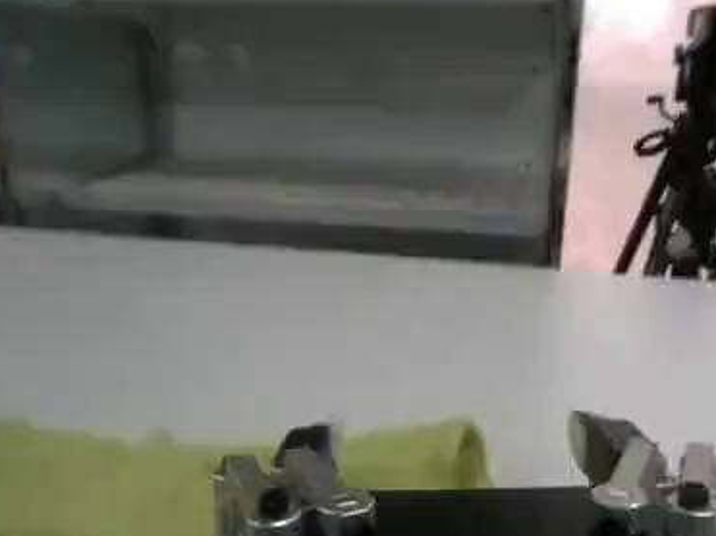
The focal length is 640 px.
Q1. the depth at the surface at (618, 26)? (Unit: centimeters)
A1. 132.1 cm

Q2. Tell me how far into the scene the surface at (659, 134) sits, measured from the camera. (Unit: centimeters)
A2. 122.9 cm

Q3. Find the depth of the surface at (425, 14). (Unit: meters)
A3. 1.330 m

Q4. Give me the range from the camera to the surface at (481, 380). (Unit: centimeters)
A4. 40.6 cm

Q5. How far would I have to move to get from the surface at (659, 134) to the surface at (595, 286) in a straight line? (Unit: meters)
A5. 0.829 m

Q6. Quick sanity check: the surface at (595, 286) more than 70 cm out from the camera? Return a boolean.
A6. false

